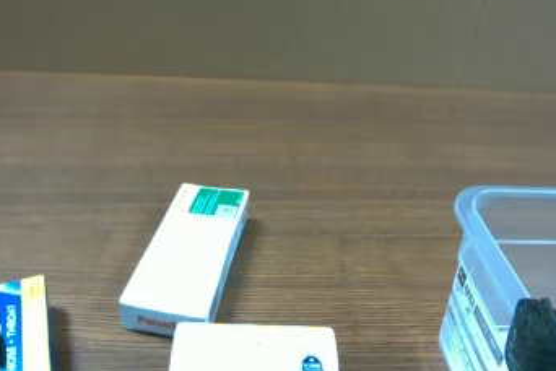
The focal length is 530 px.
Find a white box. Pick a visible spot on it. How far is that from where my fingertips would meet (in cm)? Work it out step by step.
Where the fingertips would meet: at (252, 325), depth ≈ 9.5 cm
White box: at (176, 285), depth ≈ 30.1 cm
Forward = object depth − fingertip depth = 30.1 − 9.5 = 20.6 cm
Right of the fingertips ≈ -4.5 cm
Down from the fingertips ≈ 5.0 cm
Total distance = √(forward² + right² + down²) = √(20.6² + (-4.5)² + 5.0²) = 21.7 cm
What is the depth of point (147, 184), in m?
0.429
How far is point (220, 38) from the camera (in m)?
0.597
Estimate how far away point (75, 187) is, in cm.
41.9
